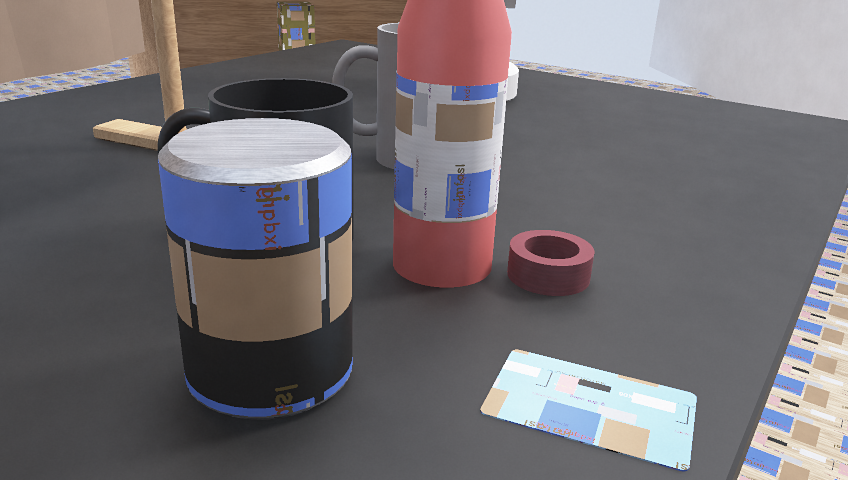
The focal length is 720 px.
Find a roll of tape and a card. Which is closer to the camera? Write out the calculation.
Roll of tape: pixel (547, 270), depth ≈ 39.8 cm
Card: pixel (595, 408), depth ≈ 31.2 cm
Compare the depths: 31.2 < 39.8
Closer: card
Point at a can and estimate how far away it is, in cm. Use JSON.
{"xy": [261, 263], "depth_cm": 26.4}
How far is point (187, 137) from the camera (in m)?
0.28
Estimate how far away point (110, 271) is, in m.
0.41
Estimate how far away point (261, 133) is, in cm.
29.1
